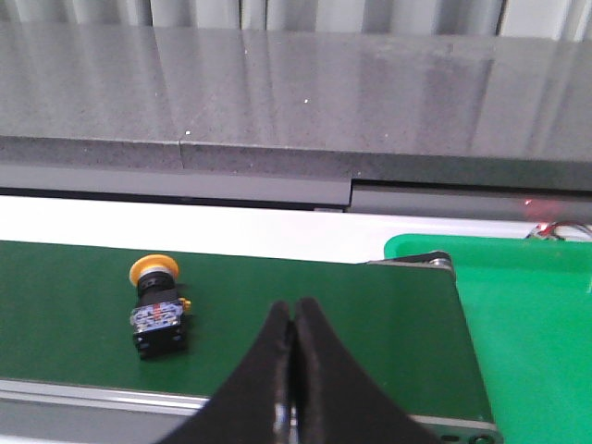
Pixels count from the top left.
**Question:** How far is the point at [345, 294] from where the picture was taken? Report lengths in centimeters. Round it. Don't use digits.
**Answer:** Thirty-nine centimetres.

**Question:** If I'm looking through this camera, how far away is the point at [268, 38]? Report lengths in centimeters. Round it. Don't use digits.
**Answer:** One hundred one centimetres.

**Question:** Depth reading at the point at [190, 333]? Report lengths in centimeters. Round it. Don't use digits.
**Answer:** Thirty-five centimetres.

**Question:** Tell me the depth offset from the point at [124, 196] to the point at [99, 18]. Report lengths in centimeters. Round it. Don't use digits.
**Answer:** Forty-five centimetres.

**Question:** Given 130 centimetres, is the point at [322, 229] nearer the camera than that? Answer yes or no.
**Answer:** Yes.

**Question:** So how far away from us is the point at [49, 246] in this picture? Report lengths in centimeters. Round it. Don't use digits.
**Answer:** Forty-four centimetres.

**Question:** How far is the point at [99, 18] to the point at [322, 229]? Report lengths in centimeters. Round it. Don't use digits.
**Answer:** Eighty-six centimetres.

